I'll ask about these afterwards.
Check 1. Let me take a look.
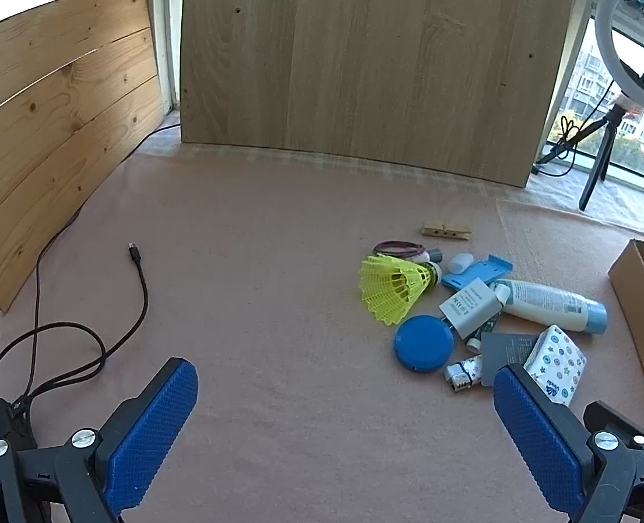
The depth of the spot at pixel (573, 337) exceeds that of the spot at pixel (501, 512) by 11.1 cm.
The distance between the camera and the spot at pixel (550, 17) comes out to 33.7 cm.
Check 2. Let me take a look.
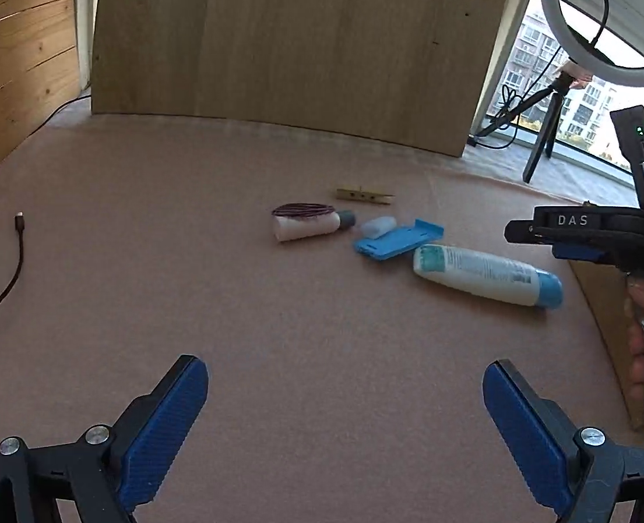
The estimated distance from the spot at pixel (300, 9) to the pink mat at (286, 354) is 39.3 cm.
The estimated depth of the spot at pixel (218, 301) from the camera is 24.3 cm.
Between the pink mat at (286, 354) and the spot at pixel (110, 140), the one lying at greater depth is the spot at pixel (110, 140).
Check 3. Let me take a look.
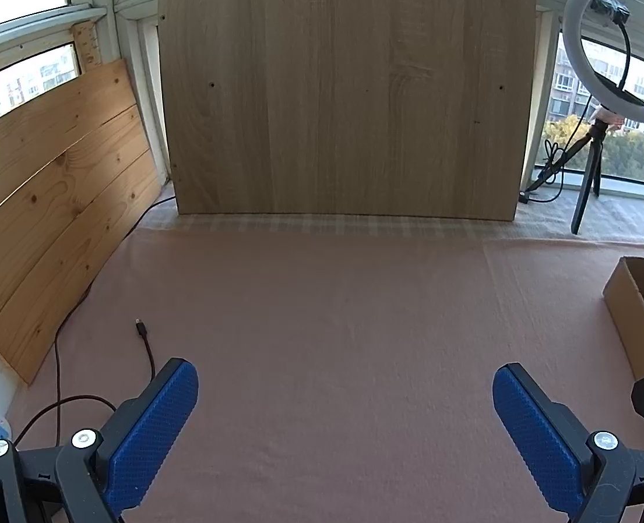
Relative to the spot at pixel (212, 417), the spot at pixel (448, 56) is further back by 10.1 cm.
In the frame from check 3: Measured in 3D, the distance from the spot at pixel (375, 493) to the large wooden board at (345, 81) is 47.6 cm.
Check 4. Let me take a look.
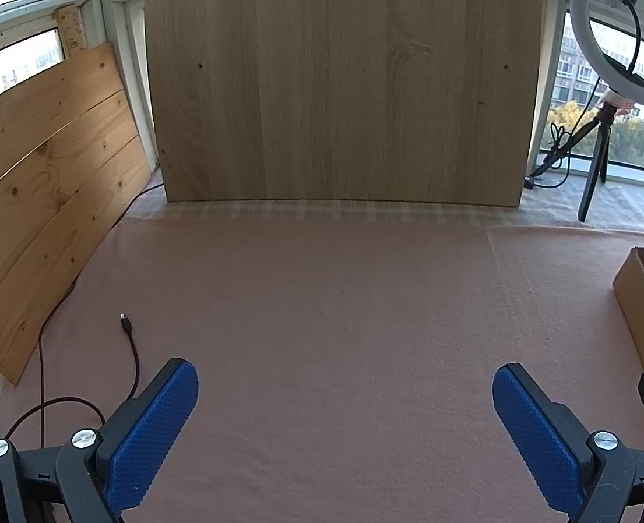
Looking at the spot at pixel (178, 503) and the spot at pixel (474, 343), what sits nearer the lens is the spot at pixel (178, 503).
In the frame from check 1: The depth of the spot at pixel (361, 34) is 40.4 cm.
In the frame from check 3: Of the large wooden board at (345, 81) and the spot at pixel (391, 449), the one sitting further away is the large wooden board at (345, 81).
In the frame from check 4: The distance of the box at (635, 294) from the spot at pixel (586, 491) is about 39.2 cm.
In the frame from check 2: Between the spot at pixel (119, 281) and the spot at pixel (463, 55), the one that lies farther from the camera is the spot at pixel (463, 55).
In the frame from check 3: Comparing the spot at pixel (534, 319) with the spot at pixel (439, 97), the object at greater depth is the spot at pixel (439, 97).
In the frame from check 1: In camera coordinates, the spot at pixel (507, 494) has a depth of 20.7 cm.
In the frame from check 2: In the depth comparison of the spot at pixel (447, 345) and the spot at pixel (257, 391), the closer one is the spot at pixel (257, 391).
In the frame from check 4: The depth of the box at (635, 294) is 29.4 cm.
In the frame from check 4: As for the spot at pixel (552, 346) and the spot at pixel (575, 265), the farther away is the spot at pixel (575, 265).
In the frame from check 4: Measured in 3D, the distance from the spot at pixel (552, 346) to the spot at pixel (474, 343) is 8.8 cm.
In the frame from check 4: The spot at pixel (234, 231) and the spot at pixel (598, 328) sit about 47.1 cm from each other.
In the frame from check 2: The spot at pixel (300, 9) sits 36.1 cm from the camera.
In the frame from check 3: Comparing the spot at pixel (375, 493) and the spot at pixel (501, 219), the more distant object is the spot at pixel (501, 219).
